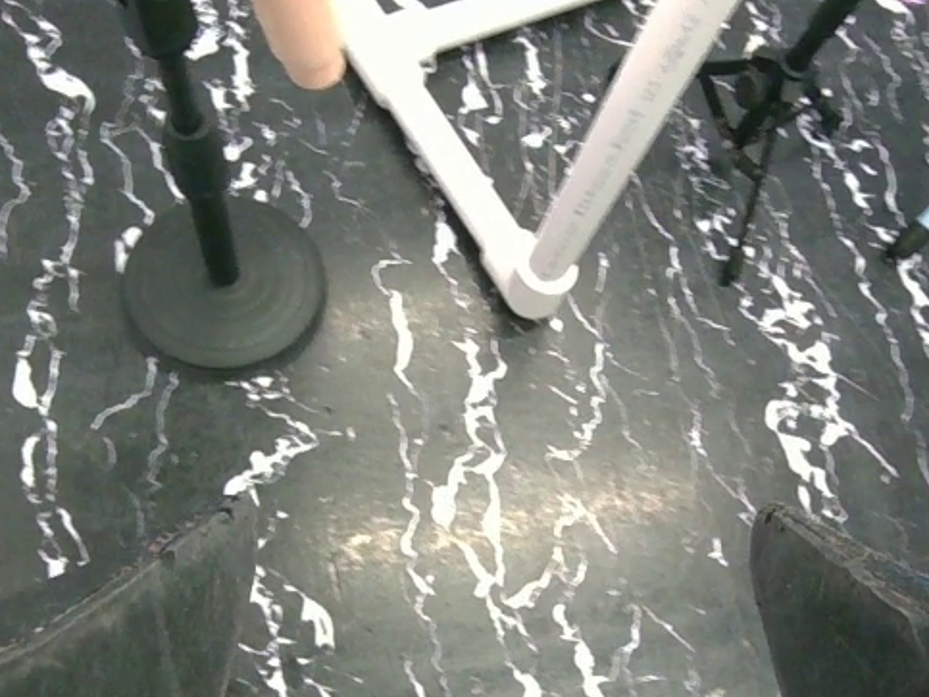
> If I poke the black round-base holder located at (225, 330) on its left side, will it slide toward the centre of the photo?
yes
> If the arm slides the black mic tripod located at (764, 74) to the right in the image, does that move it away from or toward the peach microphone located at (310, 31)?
away from
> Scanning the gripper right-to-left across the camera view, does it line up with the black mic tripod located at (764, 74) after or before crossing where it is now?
before
